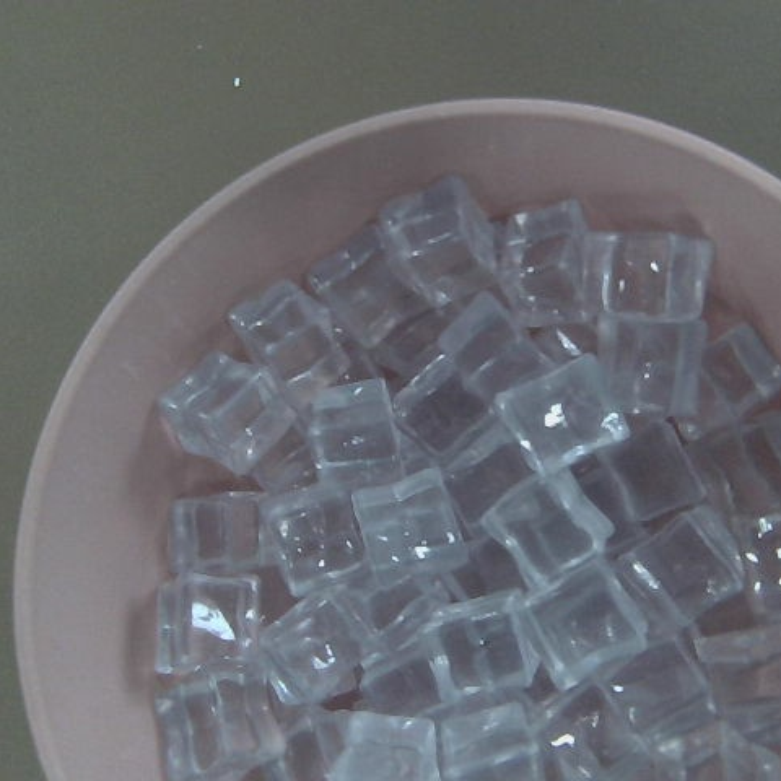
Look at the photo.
| the ice @ x=225, y=414 span across (inches) | 1.1 |
